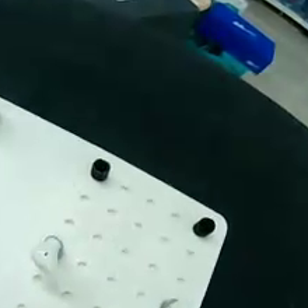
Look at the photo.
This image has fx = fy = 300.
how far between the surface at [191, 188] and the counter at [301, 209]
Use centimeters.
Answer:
Just about 11.9 centimeters.
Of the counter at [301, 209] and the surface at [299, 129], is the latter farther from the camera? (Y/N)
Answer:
Y.
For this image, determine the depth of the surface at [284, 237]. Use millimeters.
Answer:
Somewhere near 231 millimeters.
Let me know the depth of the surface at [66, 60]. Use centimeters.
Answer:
Roughly 26.3 centimeters from the viewpoint.
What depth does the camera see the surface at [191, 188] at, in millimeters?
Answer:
226 millimeters.
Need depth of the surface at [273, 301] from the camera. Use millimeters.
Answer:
Its depth is about 195 millimeters.
